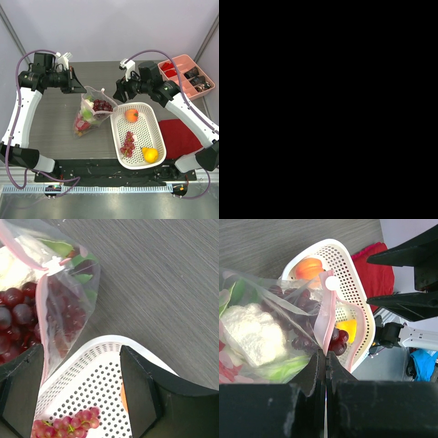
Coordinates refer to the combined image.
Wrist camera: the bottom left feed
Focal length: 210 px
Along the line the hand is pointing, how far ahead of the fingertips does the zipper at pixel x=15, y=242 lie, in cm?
Something like 6.3 cm.
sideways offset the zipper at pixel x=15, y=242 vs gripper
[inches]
It comes to 1.9 in left.
